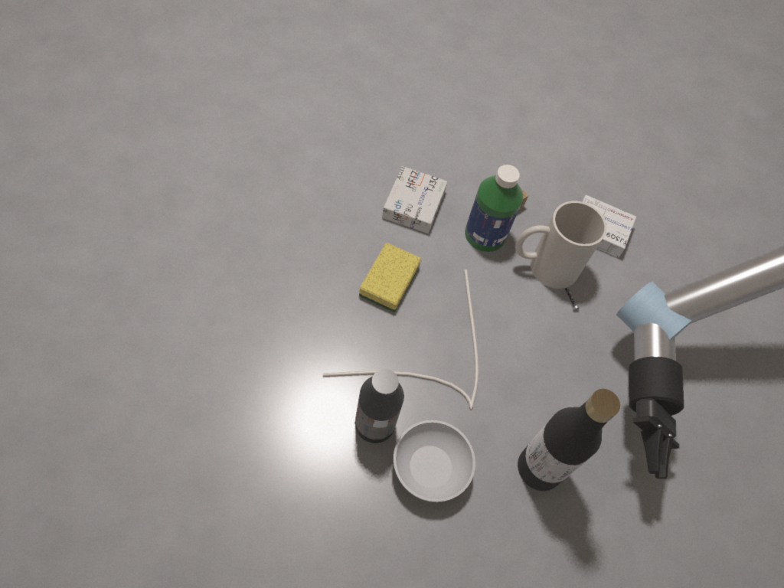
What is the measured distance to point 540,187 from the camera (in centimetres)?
114.3

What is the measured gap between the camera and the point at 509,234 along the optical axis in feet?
3.575

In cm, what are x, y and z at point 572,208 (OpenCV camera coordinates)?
(25.3, -12.0, 99.8)

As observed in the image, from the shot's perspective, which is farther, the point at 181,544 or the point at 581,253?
the point at 581,253

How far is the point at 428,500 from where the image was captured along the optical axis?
843 mm

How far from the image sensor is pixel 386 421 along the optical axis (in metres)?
0.837

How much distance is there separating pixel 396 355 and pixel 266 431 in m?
0.201

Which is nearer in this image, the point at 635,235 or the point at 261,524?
the point at 261,524

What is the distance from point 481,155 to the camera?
3.815ft

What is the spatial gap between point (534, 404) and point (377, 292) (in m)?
0.262

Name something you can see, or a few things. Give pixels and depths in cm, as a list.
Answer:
- mug (560,253): 97.8 cm

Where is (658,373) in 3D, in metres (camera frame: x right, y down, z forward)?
(0.324, 0.097, 0.866)

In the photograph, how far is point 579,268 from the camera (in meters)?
1.007

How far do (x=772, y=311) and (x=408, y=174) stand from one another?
586 mm

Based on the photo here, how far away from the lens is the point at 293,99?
118.1cm

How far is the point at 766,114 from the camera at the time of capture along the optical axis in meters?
1.281

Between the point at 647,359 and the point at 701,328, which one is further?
the point at 701,328

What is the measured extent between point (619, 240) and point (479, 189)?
0.242 metres
